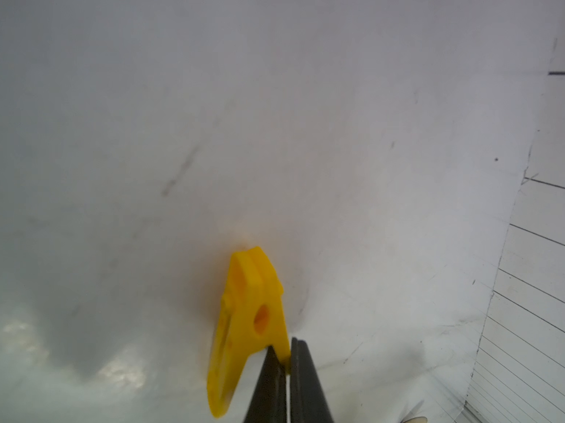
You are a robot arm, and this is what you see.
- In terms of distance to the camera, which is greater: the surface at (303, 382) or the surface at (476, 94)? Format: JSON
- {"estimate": "surface at (476, 94)"}
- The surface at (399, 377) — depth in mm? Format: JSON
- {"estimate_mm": 247}
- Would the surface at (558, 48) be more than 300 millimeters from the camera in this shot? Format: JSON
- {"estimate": false}
